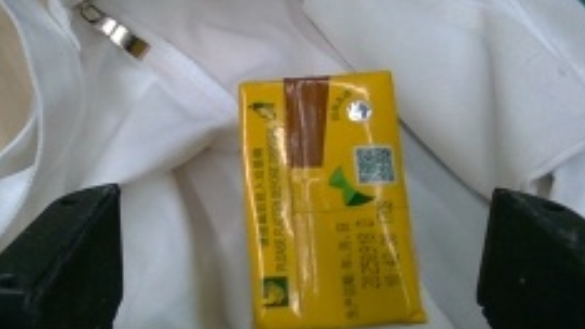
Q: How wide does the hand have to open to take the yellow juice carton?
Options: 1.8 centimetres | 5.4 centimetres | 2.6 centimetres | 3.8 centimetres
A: 3.8 centimetres
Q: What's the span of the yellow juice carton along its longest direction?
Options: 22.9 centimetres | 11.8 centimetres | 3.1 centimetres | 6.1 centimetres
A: 6.1 centimetres
